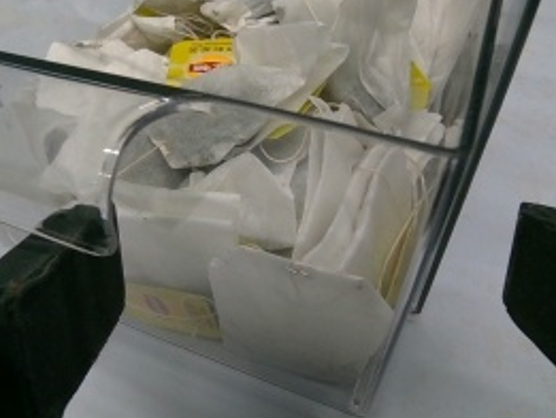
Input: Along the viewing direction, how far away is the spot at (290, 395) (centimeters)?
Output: 14.0 centimeters
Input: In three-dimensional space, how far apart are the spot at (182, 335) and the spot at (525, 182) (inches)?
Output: 6.0 inches
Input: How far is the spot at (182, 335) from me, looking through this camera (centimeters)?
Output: 14.3 centimeters
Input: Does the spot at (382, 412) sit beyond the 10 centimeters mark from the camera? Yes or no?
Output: Yes
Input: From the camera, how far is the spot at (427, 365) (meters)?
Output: 0.144 meters
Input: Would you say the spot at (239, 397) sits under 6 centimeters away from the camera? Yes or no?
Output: No
